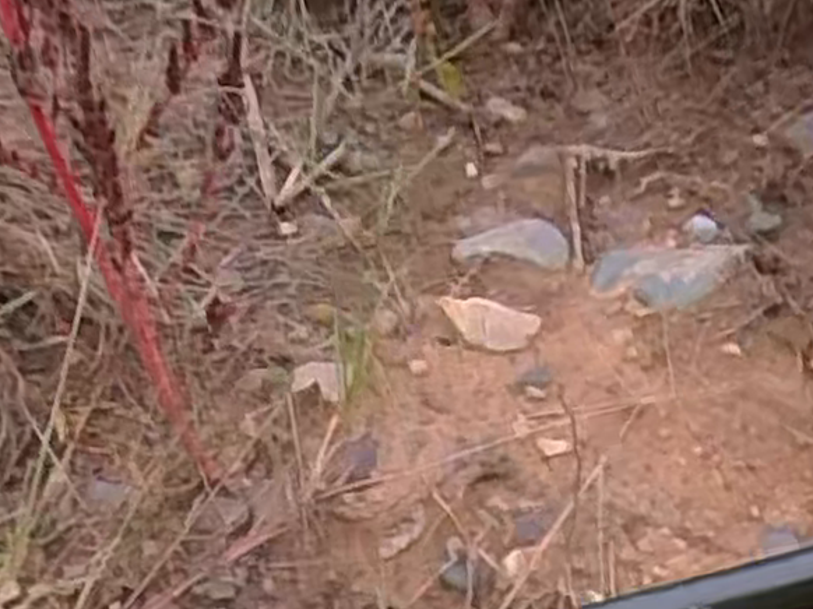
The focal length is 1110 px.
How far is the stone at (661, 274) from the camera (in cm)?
90.2
